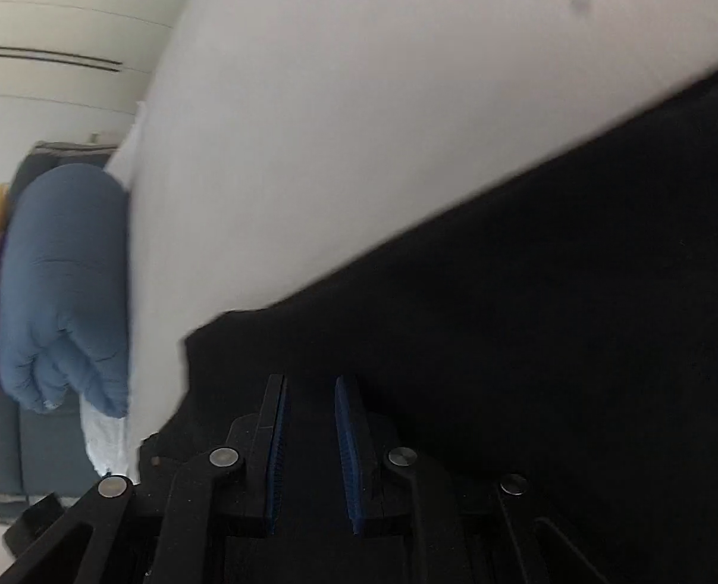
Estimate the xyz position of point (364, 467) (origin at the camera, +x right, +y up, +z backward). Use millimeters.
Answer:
(2, -40, -77)

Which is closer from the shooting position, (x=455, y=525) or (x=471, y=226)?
(x=455, y=525)

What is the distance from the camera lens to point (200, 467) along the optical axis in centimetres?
6.7

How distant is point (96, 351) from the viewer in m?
0.619

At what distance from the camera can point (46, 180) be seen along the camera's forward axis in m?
0.752

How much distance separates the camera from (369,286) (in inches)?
5.25

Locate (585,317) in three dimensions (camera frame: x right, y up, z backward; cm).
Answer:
(5.9, -0.6, -8.2)

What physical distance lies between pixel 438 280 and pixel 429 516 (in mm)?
72

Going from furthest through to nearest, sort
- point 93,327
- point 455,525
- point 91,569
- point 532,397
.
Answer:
point 93,327 > point 532,397 > point 455,525 > point 91,569

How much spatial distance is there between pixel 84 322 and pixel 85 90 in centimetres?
217.1

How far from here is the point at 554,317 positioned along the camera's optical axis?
8.8 cm

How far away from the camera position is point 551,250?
0.090m

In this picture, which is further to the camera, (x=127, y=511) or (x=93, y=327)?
(x=93, y=327)

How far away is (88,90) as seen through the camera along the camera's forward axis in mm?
1668

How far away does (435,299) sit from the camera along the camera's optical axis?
0.114 m

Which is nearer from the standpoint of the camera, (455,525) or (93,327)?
(455,525)

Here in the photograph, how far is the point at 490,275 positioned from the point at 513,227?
15 mm

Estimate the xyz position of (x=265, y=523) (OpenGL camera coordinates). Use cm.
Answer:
(-1.7, -4.6, -6.0)

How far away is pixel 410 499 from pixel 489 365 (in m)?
0.047

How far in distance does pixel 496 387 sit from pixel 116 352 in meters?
0.792

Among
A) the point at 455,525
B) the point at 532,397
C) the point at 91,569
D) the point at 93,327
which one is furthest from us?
the point at 93,327

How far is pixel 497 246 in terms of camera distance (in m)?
0.101

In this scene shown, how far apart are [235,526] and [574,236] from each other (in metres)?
0.106
